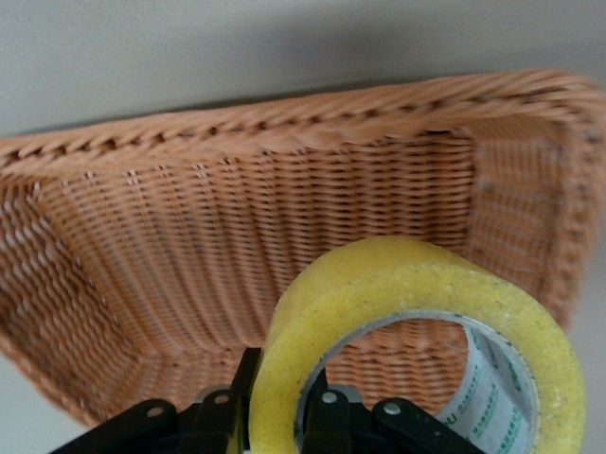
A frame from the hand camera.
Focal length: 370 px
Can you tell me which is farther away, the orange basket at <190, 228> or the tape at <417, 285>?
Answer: orange basket
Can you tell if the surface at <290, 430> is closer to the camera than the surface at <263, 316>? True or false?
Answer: true
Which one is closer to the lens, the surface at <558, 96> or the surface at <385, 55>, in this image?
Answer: surface at <558, 96>
